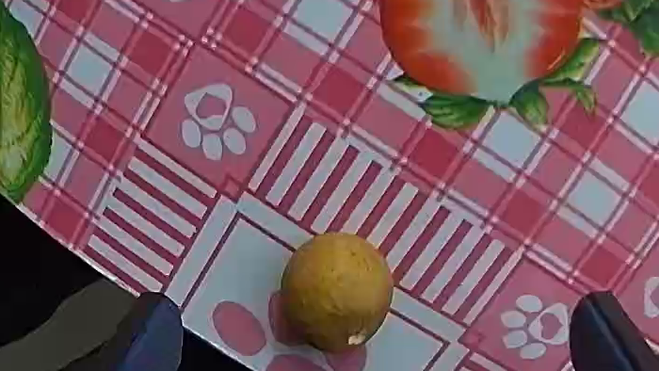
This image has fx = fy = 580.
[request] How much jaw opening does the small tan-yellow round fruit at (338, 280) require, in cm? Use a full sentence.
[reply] Side to side, the width of the small tan-yellow round fruit at (338, 280) is about 3 cm.
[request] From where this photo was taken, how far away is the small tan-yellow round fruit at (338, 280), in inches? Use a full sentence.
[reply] The estimated depth of the small tan-yellow round fruit at (338, 280) from the camera is 6 in.
